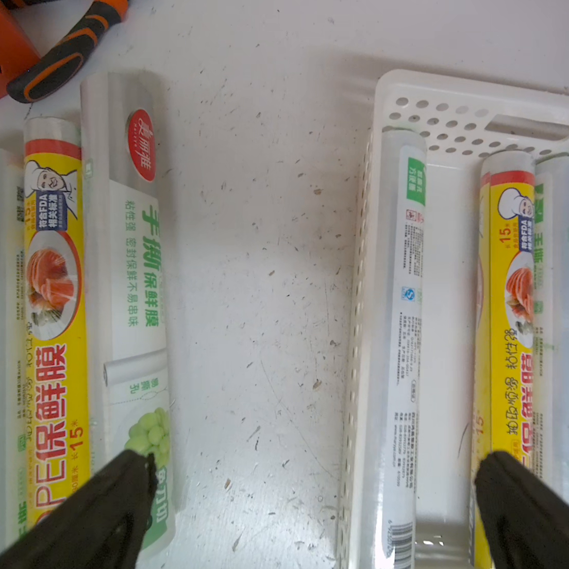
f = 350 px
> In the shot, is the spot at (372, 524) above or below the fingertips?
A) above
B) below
B
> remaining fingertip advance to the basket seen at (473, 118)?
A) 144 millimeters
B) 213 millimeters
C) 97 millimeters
B
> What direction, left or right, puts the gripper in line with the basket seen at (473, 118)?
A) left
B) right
B
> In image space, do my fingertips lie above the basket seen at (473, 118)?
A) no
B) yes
A
